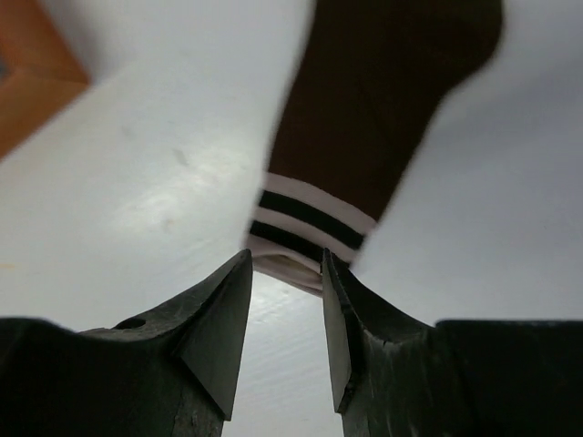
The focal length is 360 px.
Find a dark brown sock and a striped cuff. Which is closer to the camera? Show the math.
Dark brown sock: at (381, 63), depth ≈ 18.5 cm
Striped cuff: at (301, 220), depth ≈ 21.7 cm
Comparison: 18.5 < 21.7
Answer: dark brown sock
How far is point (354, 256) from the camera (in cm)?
21.9
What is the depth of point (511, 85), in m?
0.18
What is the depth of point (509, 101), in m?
0.19
